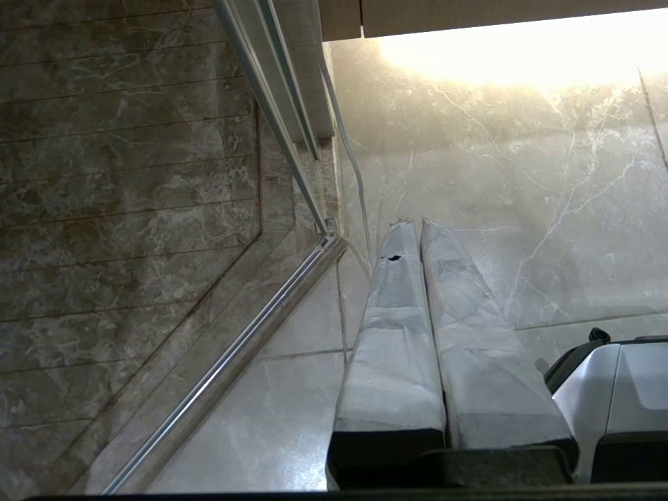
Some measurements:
depth at pixel (62, 415): 27.6 inches
measured depth of pixel (650, 438): 16.0 inches
distance camera to pixel (465, 211): 29.1 inches
pixel (204, 402) depth from viewpoint: 26.7 inches
